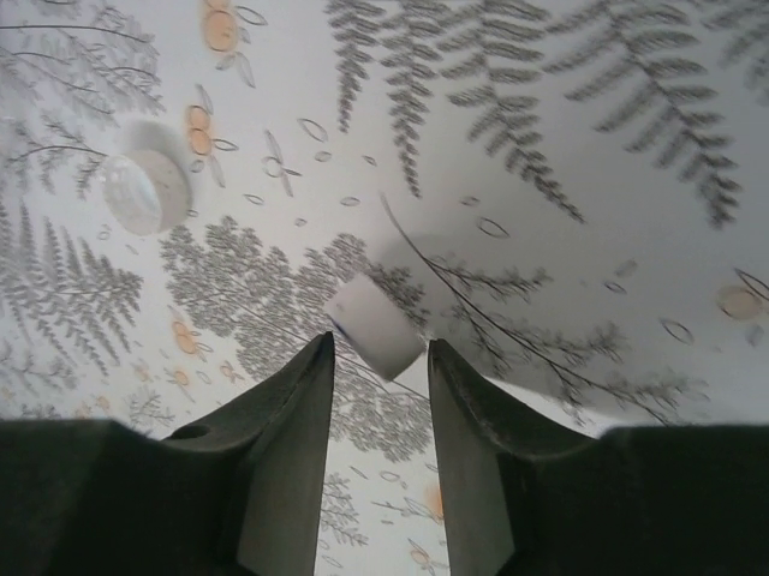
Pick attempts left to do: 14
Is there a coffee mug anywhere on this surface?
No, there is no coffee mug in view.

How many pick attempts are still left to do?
There are 14 pick attempts left.

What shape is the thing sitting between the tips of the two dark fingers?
It is a small rectangular block.

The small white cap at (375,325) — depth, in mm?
140 millimetres

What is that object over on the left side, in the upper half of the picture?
It looks like a small, round, whitish cap or ring.

